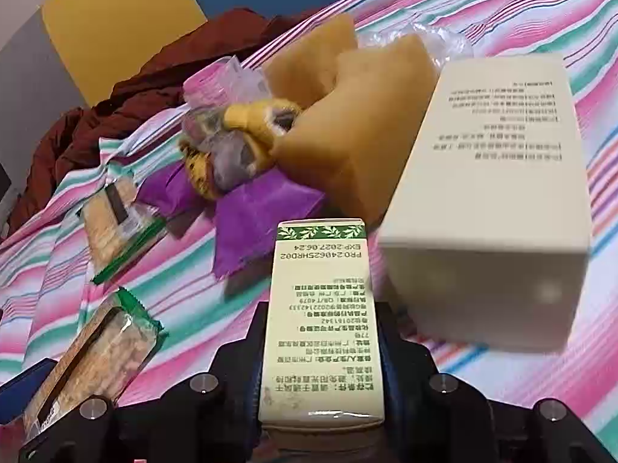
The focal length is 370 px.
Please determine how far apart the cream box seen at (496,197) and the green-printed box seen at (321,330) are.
approx. 2.2 inches
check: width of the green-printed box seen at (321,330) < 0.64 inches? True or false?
false
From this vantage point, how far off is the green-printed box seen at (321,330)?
approx. 3.8 inches
